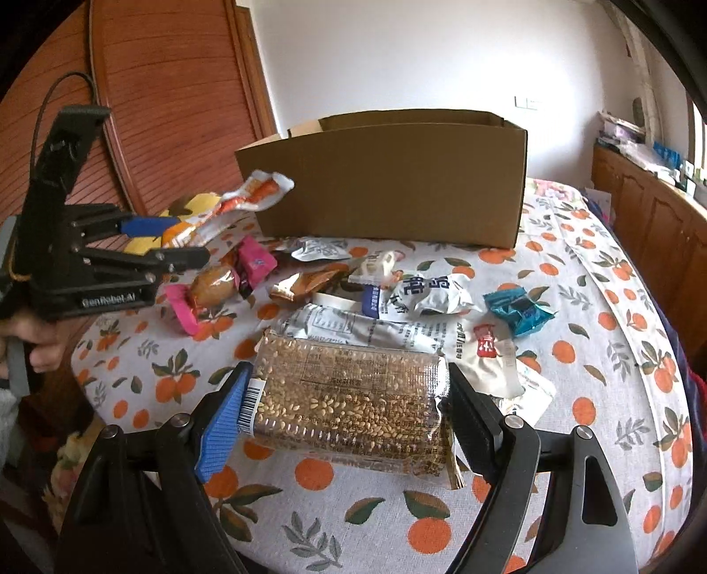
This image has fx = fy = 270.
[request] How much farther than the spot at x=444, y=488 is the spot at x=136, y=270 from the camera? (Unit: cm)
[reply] ~2.1 cm.
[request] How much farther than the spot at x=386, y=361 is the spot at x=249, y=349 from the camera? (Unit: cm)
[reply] ~9.8 cm.
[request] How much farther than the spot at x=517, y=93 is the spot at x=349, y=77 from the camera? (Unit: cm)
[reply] ~33.8 cm.
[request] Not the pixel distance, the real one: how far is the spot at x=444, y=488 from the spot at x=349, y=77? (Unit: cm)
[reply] ~219.5 cm.
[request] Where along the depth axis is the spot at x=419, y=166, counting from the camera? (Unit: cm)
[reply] ~21.8 cm.
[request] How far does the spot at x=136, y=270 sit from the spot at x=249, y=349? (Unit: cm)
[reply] ~10.5 cm.
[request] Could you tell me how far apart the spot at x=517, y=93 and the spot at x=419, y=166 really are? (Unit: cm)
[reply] ~191.4 cm.
